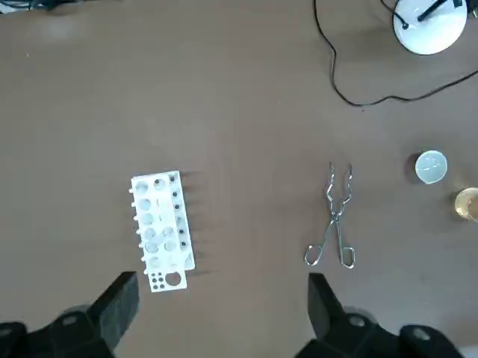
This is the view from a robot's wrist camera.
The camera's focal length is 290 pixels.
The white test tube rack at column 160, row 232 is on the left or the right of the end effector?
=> left
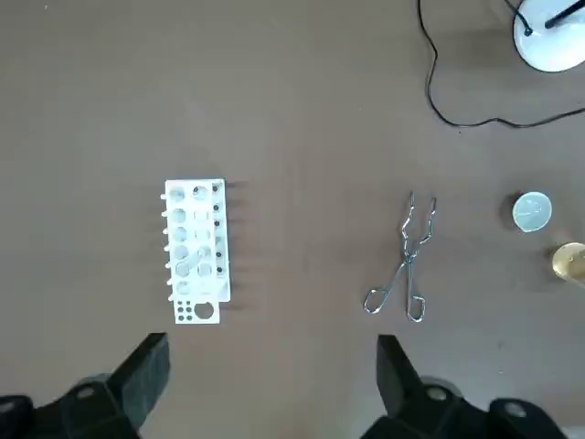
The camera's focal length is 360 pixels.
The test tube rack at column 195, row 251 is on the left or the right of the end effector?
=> left
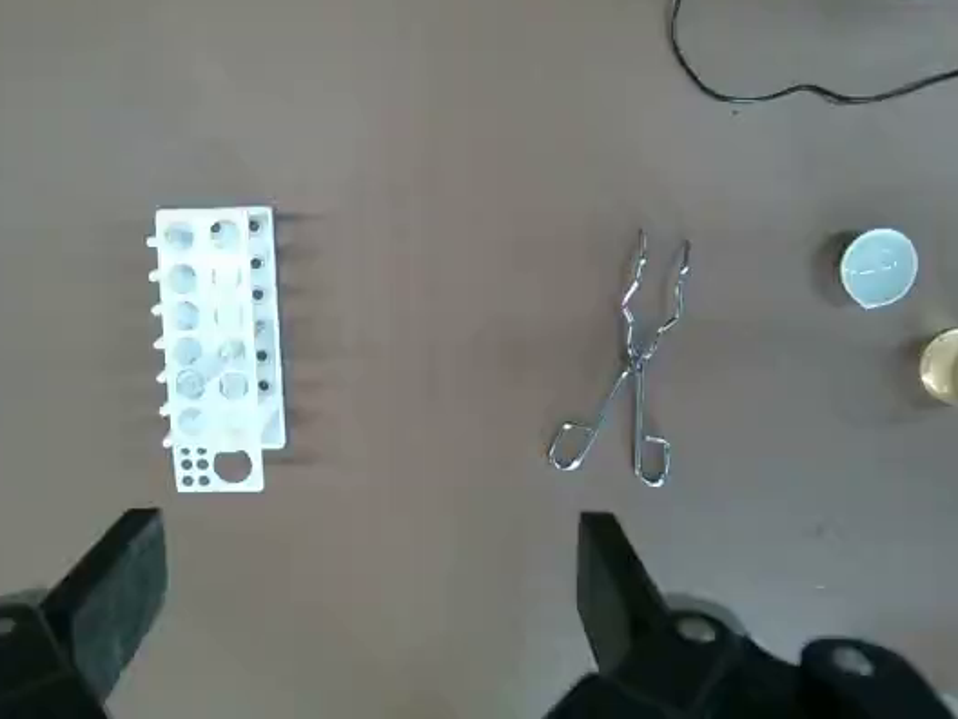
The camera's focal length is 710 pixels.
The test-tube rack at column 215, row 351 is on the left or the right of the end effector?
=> left
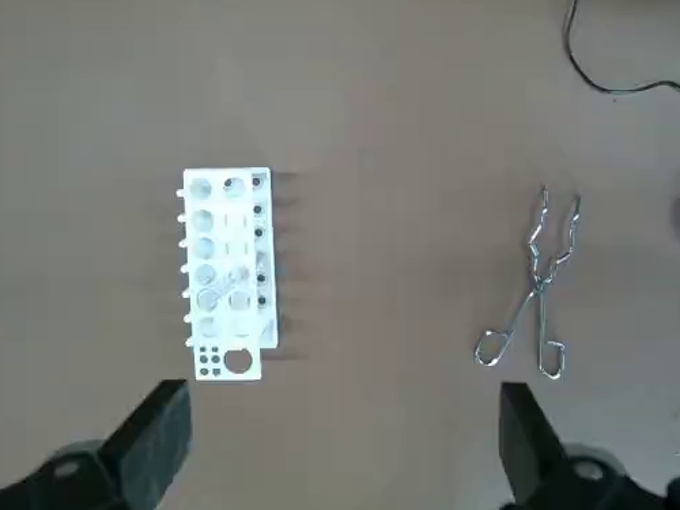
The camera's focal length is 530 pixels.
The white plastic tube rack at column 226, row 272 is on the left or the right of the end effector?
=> left
